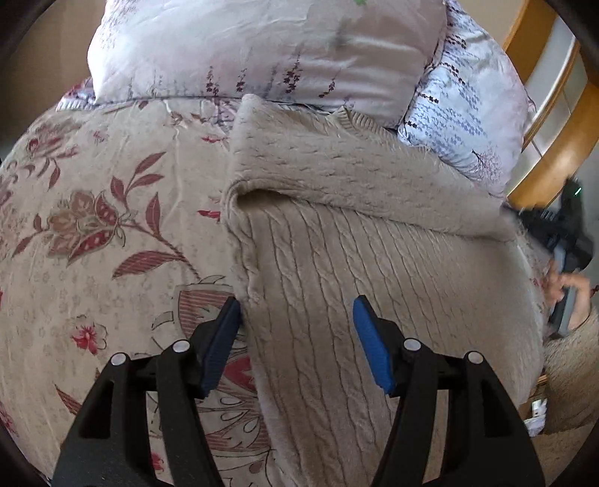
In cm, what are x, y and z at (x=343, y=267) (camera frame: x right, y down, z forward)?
(3.1, 1.5, 15.5)

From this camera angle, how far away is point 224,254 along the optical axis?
143mm

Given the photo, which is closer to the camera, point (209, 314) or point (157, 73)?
point (209, 314)

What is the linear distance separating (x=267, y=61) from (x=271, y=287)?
25.6 centimetres

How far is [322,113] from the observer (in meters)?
0.298

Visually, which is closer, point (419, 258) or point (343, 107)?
point (419, 258)

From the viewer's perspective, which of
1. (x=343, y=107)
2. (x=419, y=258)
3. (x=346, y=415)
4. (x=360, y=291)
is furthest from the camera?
(x=343, y=107)

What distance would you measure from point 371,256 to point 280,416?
126mm

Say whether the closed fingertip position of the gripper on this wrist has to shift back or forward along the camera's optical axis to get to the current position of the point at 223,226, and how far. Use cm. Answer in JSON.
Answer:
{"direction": "forward", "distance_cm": 2.3}

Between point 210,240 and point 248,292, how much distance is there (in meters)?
0.047

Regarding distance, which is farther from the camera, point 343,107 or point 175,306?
point 343,107

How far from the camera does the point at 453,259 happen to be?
20.5 cm

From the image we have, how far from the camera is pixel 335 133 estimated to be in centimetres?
26.8

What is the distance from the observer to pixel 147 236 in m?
0.131

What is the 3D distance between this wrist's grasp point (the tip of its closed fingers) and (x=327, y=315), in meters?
0.019

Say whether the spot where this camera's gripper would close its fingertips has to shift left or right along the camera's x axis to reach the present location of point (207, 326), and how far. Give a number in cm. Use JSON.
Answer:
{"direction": "left", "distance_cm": 3.7}

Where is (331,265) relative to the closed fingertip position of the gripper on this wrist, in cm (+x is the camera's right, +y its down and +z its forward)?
(2.3, -2.2, 2.2)

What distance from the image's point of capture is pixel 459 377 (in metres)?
0.057

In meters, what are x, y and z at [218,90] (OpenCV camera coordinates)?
(-0.102, -0.201, 0.236)

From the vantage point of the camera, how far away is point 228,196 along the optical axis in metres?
0.146

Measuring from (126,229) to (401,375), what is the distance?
17.6 centimetres

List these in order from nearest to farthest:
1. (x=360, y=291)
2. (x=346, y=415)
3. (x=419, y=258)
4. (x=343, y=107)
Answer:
(x=346, y=415) < (x=360, y=291) < (x=419, y=258) < (x=343, y=107)

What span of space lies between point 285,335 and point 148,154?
193 mm

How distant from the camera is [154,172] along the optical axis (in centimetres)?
16.1

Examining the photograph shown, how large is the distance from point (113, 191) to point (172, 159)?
0.060m

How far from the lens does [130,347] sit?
93 millimetres

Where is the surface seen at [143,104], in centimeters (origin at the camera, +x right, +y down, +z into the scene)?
(-20.4, -18.7, 21.1)
